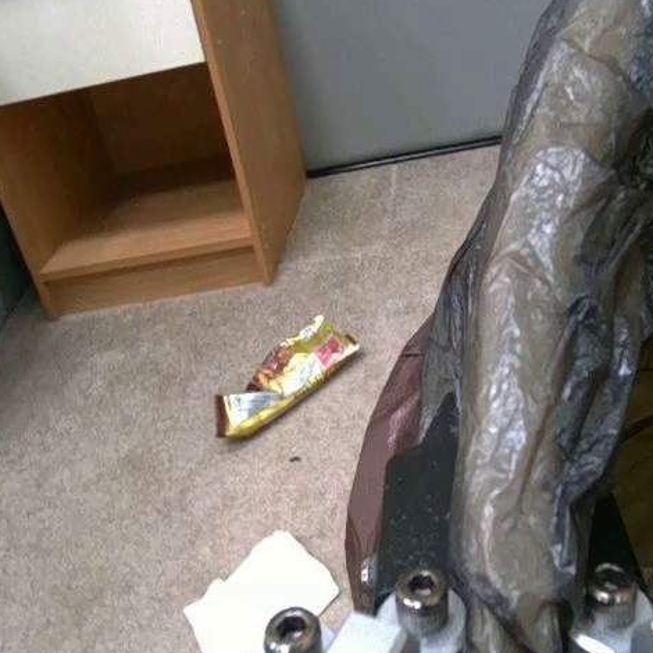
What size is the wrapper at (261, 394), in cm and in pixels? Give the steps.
True size ≈ 18.9 cm
Edges: (217, 429), (341, 331)
Size in pixels = sqrt((341 - 217)^2 + (429 - 331)^2) = 158 px
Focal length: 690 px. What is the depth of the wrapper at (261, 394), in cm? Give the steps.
Depth = focal length * true size / size in pixels = 690 * 18.9 / 158 = 82.5 cm
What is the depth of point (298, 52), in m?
1.088
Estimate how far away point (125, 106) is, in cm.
117.5
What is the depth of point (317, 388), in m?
0.839
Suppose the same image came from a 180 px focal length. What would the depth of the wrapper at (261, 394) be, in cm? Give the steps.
Depth = focal length * true size / size in pixels = 180 * 18.9 / 158 = 21.5 cm
